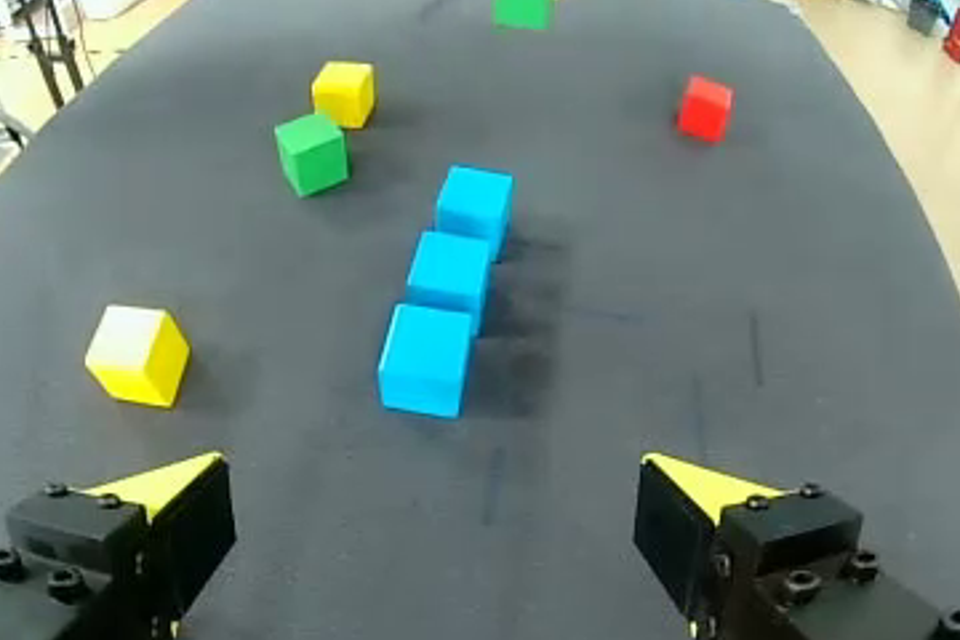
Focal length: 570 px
Imagine walking toward the camera from a point far beyond both objects along its line of sight. Which would you reach second, the yellow cube at column 137, row 353 or the green cube at column 310, row 140?
1. the yellow cube
2. the green cube
1
Would moving the gripper rightward in the image take it from the red cube at column 708, row 105 toward the green cube at column 310, row 140?
1. no
2. yes
1
To carry something from the yellow cube at column 137, row 353 over to the red cube at column 708, row 105, which direction in the camera image does the arm travel, left or right?
1. left
2. right
2
If pixels are streamed from the bottom row upward, does the yellow cube at column 137, row 353 arrive before the green cube at column 310, row 140?
1. yes
2. no
1
In normalised coordinates running from -1 at the left edge to +1 at the right edge, is the green cube at column 310, row 140's horizontal coordinate negative or positive?
1. negative
2. positive
1
